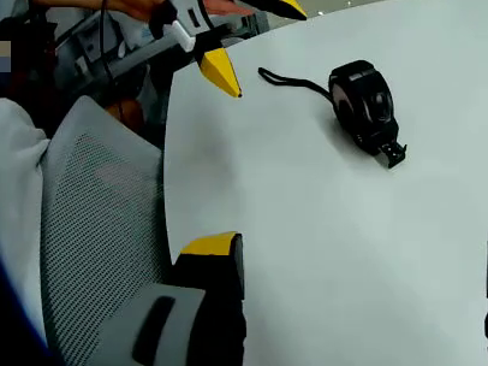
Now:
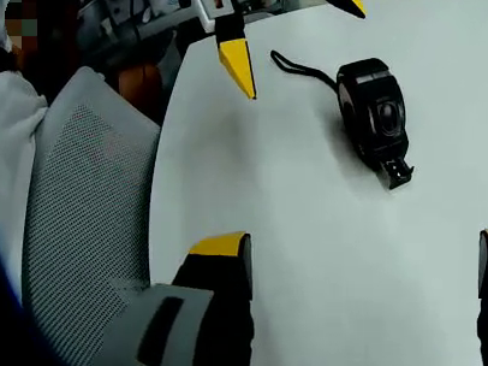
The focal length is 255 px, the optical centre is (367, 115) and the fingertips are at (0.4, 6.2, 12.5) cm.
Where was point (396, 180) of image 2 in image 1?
[393, 158]
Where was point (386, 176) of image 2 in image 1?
[384, 157]
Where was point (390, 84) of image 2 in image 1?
[377, 79]
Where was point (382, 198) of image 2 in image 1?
[383, 176]
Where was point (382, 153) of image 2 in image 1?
[378, 137]
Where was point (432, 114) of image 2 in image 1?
[415, 108]
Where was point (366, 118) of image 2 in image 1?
[361, 109]
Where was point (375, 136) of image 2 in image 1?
[371, 123]
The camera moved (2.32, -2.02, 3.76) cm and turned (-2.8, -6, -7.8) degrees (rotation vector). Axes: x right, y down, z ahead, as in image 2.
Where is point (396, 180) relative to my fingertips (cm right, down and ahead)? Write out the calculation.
Match in image 1: (393, 158)
Lens distortion: small
With the camera's turn undone = (393, 158) rotated by (2.8, 6, 7.8) degrees = (415, 151)
Shift in y = 151 − 180 = -29 px
Pixels from centre = 151 − 115 = 36 px
Depth = (focal length × move down − pixels from centre × move ahead) / shift = (255 × (-2.02) − 36 × 3.76) / (-29) = (-515.1 − 135.36) / (-29) = -650.46 / (-29) = 22.4 cm
Right of the camera = (x − centre x) × depth / focal length = (396 − 367) × 22.4 / 255 = 2.5 cm
Down from the camera = (y − centre y) × depth / focal length = (180 − 115) × 22.4 / 255 = 5.7 cm
From the fingertips = (right, down, depth) − fingertips = (2.5, 5.7, 22.4) − (0.4, 6.2, 12.5) = (2.1, -0.5, 9.9) cm
Between the fingers? no
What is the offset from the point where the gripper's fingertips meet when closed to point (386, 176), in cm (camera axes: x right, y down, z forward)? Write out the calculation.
Match in image 1: (384, 157)
Lens distortion: small
With the camera's turn undone = (384, 157) rotated by (2.8, 6, 7.8) degrees = (406, 148)
Shift in y = 148 − 176 = -28 px
Pixels from centre = 148 − 115 = 33 px
Depth = (focal length × move down − pixels from centre × move ahead) / shift = (255 × (-2.02) − 33 × 3.76) / (-28) = (-515.1 − 124.08) / (-28) = -639.18 / (-28) = 22.8 cm
Right of the camera = (x − centre x) × depth / focal length = (386 − 367) × 22.8 / 255 = 1.7 cm
Down from the camera = (y − centre y) × depth / focal length = (176 − 115) × 22.8 / 255 = 5.5 cm
From the fingertips = (right, down, depth) − fingertips = (1.7, 5.5, 22.8) − (0.4, 6.2, 12.5) = (1.3, -0.7, 10.3) cm
Between the fingers? no
